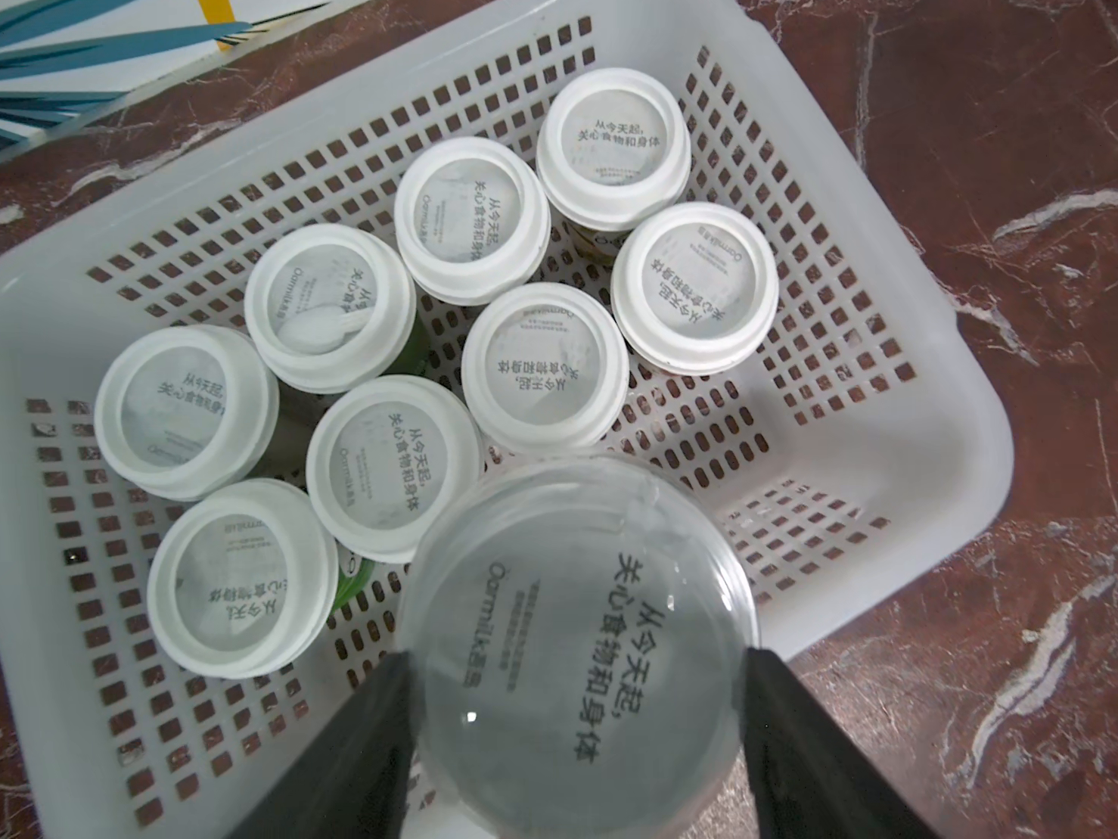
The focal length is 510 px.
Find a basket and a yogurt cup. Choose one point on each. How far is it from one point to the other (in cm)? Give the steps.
Basket: pixel (842, 446), depth ≈ 24.1 cm
Yogurt cup: pixel (544, 358), depth ≈ 22.4 cm
Gap in the image plane ≈ 14.5 cm
Depth gap = 24.1 - 22.4 = 1.7 cm
Distance = √(gap in the image plane² + depth gap²) = √(14.5² + 1.7²) = 14.6 cm
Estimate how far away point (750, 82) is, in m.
0.216
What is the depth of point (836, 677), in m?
0.264
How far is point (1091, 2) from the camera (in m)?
0.333
